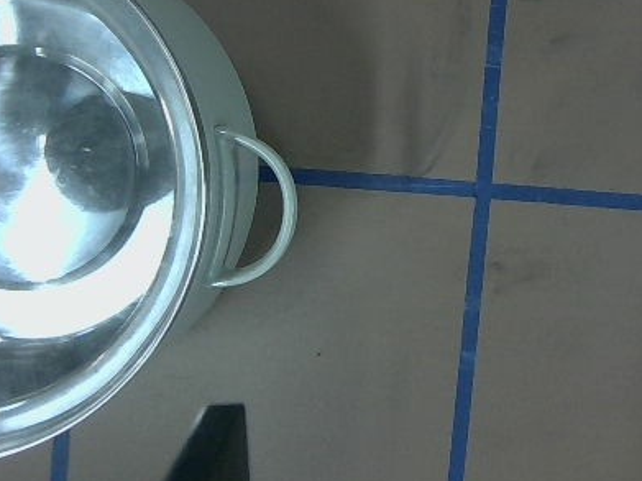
Q: Distance of the lid at pixel (45,173) from the lens?
A: Roughly 411mm
Q: How far left/right must the TCP travel to sit in line with the lid at pixel (45,173)?
A: 214mm left
Q: Estimate the vertical offset, in the tool frame, from the end-effector axis to the lid at pixel (45,173).
A: 15mm up
